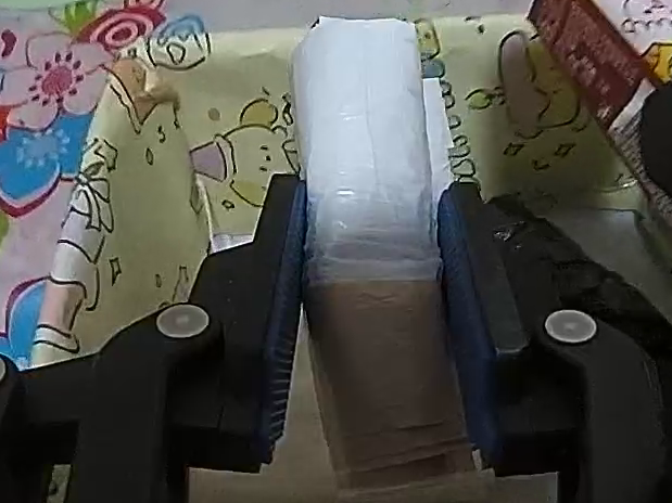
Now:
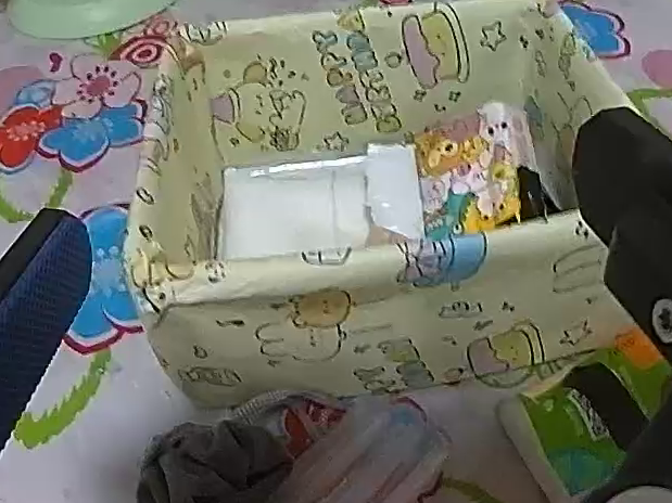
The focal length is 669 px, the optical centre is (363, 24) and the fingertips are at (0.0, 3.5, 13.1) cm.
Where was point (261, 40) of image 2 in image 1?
[267, 66]
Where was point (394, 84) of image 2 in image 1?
[477, 132]
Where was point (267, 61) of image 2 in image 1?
[278, 98]
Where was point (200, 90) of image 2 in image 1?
[170, 141]
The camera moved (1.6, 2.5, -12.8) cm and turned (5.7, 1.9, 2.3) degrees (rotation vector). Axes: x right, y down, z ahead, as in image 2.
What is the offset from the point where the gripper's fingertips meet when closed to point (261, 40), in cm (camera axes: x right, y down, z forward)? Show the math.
In image 1: (267, 66)
Lens distortion: small
Corrected for the turn = (267, 66) rotated by (-5.7, -1.9, -2.3) degrees = (246, 138)
Disparity in y = 138 - 40 = 98 px
Pixels from centre = 138 - 24 = 114 px
Depth = (focal length * move down - pixels from centre * move ahead) / disparity = (669 * 2.5 - 114 * (-12.8)) / 98 = (1672.5 - (-1459.2)) / 98 = 3131.7 / 98 = 32.0 cm
Right of the camera = (x - centre x) * depth / focal length = (261 - 363) * 32.0 / 669 = -4.9 cm
Down from the camera = (y - centre y) * depth / focal length = (40 - 24) * 32.0 / 669 = 0.8 cm
Offset = (right, down, depth) - fingertips = (-4.9, 0.8, 32.0) - (0.0, 3.5, 13.1) = (-4.9, -2.7, 18.9) cm
Between the fingers? no
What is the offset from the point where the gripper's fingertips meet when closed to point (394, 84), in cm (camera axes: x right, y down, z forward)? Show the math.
In image 1: (477, 132)
Lens distortion: small
Corrected for the turn = (477, 132) rotated by (-5.7, -1.9, -2.3) degrees = (462, 197)
Disparity in y = 197 - 84 = 113 px
Pixels from centre = 197 - 24 = 173 px
Depth = (focal length * move down - pixels from centre * move ahead) / disparity = (669 * 2.5 - 173 * (-12.8)) / 113 = (1672.5 - (-2214.4)) / 113 = 3886.9 / 113 = 34.4 cm
Right of the camera = (x - centre x) * depth / focal length = (394 - 363) * 34.4 / 669 = 1.6 cm
Down from the camera = (y - centre y) * depth / focal length = (84 - 24) * 34.4 / 669 = 3.1 cm
Offset = (right, down, depth) - fingertips = (1.6, 3.1, 34.4) - (0.0, 3.5, 13.1) = (1.6, -0.4, 21.3) cm
Between the fingers? no
